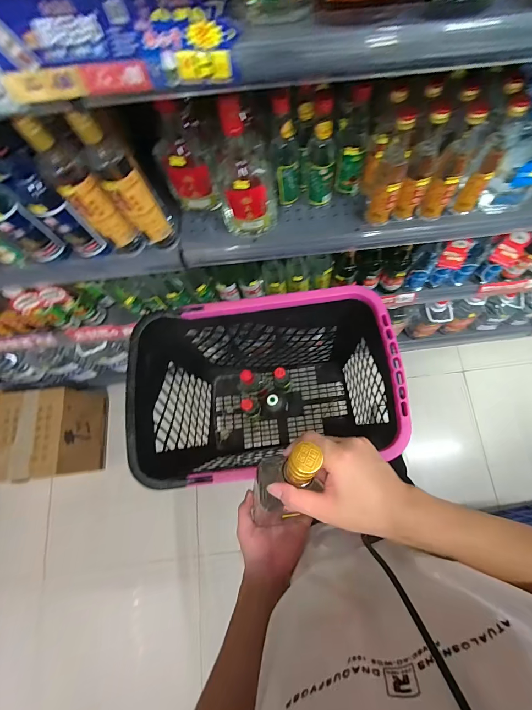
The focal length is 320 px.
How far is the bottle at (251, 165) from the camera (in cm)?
55.2
